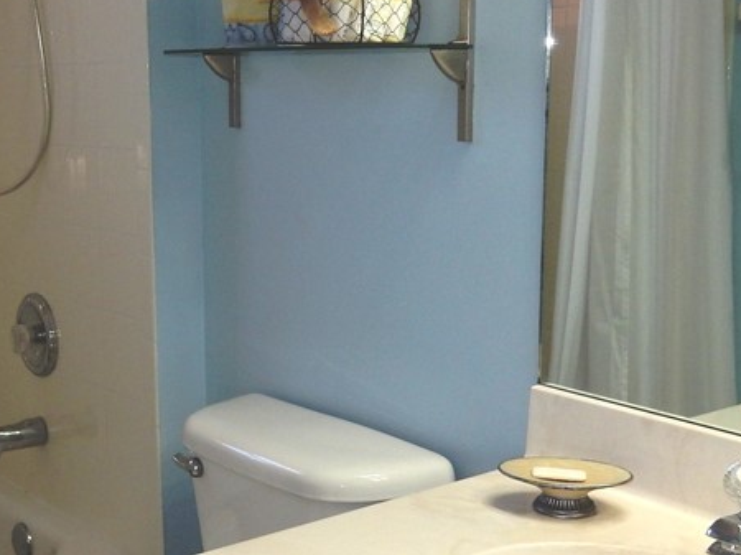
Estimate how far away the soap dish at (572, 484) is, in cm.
146.7
